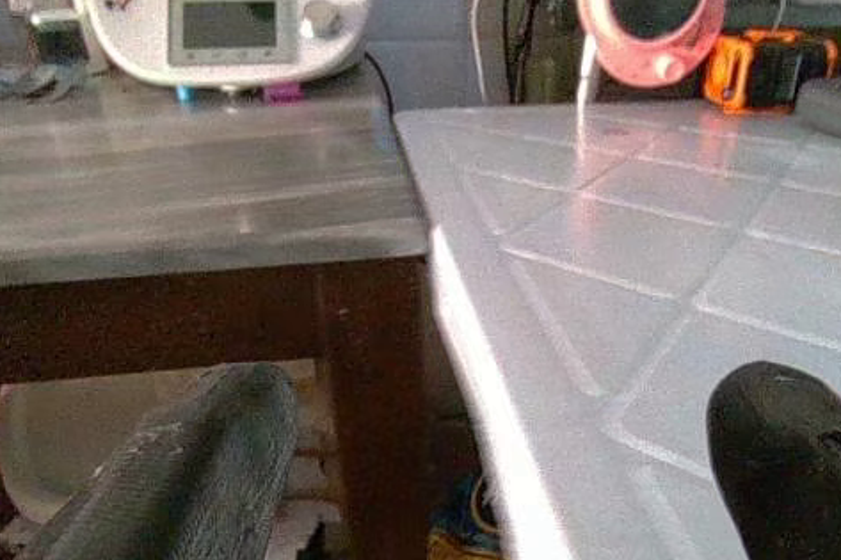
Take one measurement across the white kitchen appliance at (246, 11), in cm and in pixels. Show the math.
Actual span ≈ 26.9 cm
Edges: (86, 11), (368, 11)
Apparent span = 368 − 86 = 282 px
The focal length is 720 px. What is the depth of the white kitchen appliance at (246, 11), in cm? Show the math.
Distance from the camera = focal length × actual span / apparent span = 720 × 26.9 / 282 = 68.7 cm
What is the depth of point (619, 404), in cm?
24.2
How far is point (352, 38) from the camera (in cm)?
70.0
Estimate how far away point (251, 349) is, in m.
0.448
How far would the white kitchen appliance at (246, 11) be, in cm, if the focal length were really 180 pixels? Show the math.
Distance from the camera = focal length × actual span / apparent span = 180 × 26.9 / 282 = 17.2 cm
